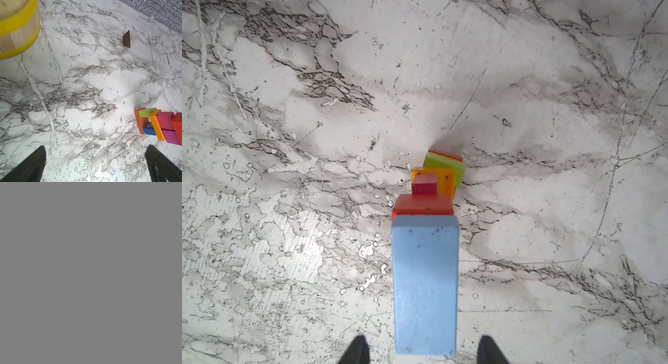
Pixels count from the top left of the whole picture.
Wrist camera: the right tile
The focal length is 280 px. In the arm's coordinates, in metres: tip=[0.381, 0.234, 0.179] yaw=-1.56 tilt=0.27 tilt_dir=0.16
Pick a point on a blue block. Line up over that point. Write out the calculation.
Blue block: at (424, 283)
Spot straight below the gripper: (424, 301)
Gap right in the image: about 0.000 m
Gap up in the image: about 0.009 m
Image right, in the arm's axes = (cos(yaw), sin(yaw)) = (cos(-1.56), sin(-1.56)) = (0.011, -1.000)
Image up, in the arm's axes = (-sin(yaw), cos(yaw)) = (1.000, 0.011)
Move = gap right * image right + gap up * image up = 0.000 * (0.011, -1.000) + 0.009 * (1.000, 0.011) = (0.009, 0.000) m
New position = tip + move = (0.381, 0.234) + (0.009, 0.000) = (0.390, 0.234) m
Length of the move = sqrt(0.009^2 + 0.000^2) = 0.009 m
Already lined up (within 0.02 m)? 0.009 < 0.02, so yes
